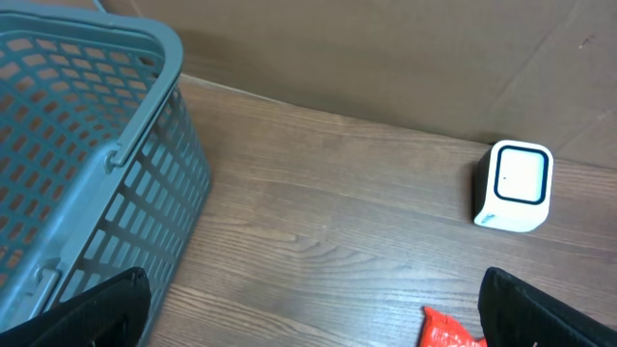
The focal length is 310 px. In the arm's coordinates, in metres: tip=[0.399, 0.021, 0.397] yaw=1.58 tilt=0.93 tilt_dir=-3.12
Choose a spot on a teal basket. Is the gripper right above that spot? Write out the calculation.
Teal basket: at (106, 169)
Where the gripper would land: (310, 324)
Error right in the picture ≈ -0.185 m
Error up in the picture ≈ 0.118 m
Picture right, in the arm's axes = (cos(yaw), sin(yaw)) = (cos(1.58), sin(1.58)) = (-0.009, 1.000)
Picture up, in the arm's axes = (-sin(yaw), cos(yaw)) = (-1.000, -0.009)
Move = error right × picture right + error up × picture up = -0.185 × (-0.009, 1.000) + 0.118 × (-1.000, -0.009) = (-0.116, -0.186) m
Goal = tip + move = (0.399, 0.021) + (-0.116, -0.186) = (0.283, -0.165) m
Distance to move = √((-0.116)² + (-0.186)²) = 0.219 m
Lined up (within 0.02 m)? 0.219 ≥ 0.02, so no
